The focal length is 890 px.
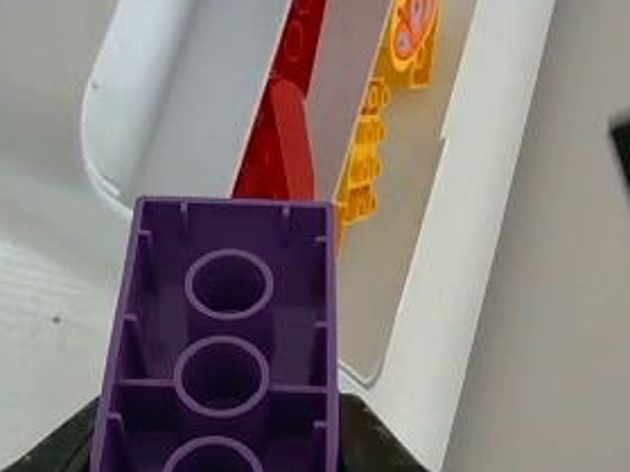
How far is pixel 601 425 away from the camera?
2.718 ft

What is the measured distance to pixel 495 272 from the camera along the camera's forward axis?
89.8cm

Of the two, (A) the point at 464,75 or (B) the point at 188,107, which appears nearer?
(B) the point at 188,107

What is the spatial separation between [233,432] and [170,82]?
0.178 meters

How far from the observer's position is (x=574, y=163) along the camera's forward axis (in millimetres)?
901

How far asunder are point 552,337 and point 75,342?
67.7 cm

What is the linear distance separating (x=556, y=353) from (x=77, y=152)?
0.745 meters

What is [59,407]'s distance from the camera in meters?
0.260

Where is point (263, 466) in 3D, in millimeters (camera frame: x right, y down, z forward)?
(-7, 32, 120)

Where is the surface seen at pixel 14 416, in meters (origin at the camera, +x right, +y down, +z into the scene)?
(-0.085, 0.051, 0.241)

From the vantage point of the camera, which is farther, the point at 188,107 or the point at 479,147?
the point at 479,147

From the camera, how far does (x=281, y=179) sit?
0.964 feet

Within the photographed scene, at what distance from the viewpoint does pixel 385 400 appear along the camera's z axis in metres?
0.594

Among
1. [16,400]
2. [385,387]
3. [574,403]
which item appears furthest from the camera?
[574,403]

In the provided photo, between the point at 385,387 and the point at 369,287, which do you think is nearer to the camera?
the point at 369,287

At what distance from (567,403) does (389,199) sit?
1.596 feet

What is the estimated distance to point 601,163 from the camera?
2.923 ft

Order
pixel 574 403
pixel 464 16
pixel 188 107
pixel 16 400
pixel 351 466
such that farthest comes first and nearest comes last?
pixel 574 403, pixel 464 16, pixel 188 107, pixel 16 400, pixel 351 466

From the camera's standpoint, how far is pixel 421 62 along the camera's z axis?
44.1cm

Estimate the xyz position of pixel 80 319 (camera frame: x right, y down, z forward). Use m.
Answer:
(-0.071, 0.025, 0.262)

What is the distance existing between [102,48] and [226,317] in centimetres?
8.2

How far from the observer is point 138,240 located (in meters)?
0.135

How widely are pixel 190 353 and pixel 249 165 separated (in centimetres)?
17.7
